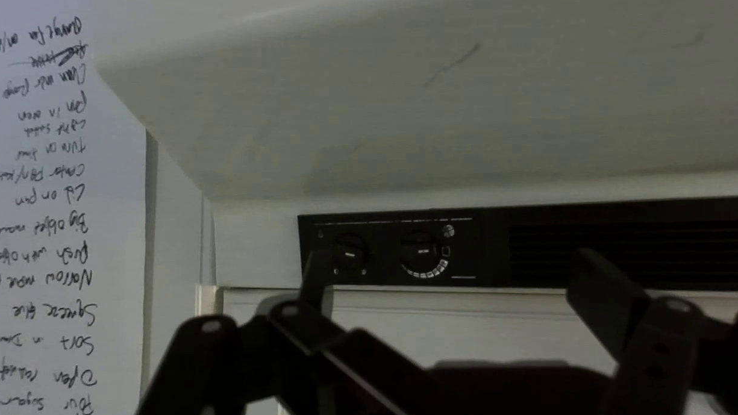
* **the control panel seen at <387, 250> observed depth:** 0.297 m
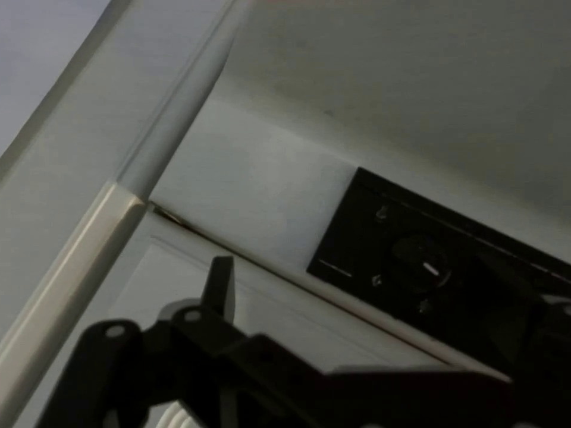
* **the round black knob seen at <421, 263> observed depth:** 0.178 m
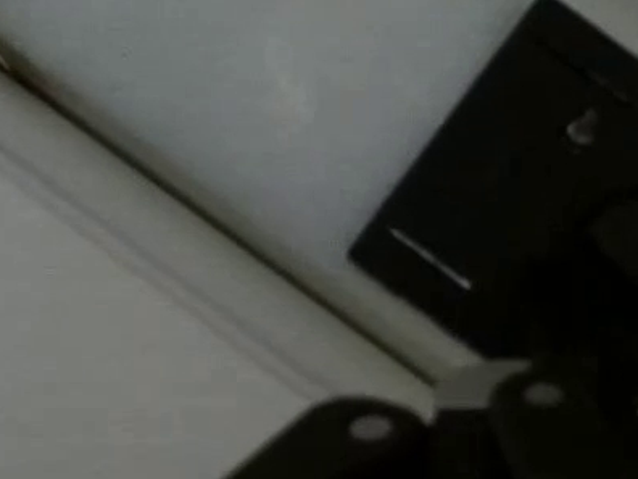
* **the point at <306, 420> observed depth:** 0.121 m
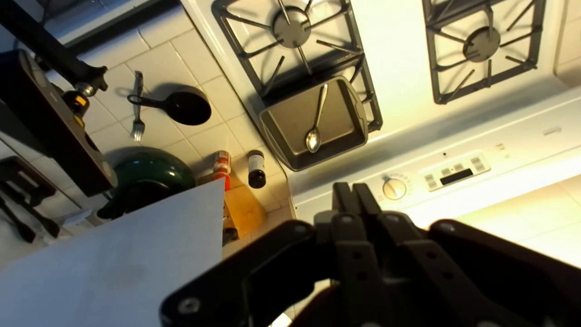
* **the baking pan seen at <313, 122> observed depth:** 0.853 m
